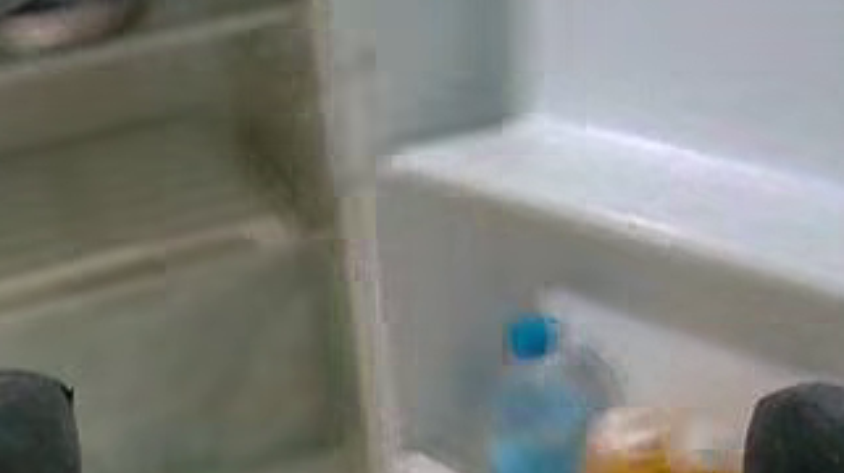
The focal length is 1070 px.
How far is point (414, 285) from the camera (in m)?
0.644
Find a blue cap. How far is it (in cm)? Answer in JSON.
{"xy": [535, 337], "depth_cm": 63.4}
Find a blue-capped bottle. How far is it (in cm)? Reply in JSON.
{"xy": [548, 398], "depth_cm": 64.7}
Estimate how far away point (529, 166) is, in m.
0.559
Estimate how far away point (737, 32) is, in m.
0.489
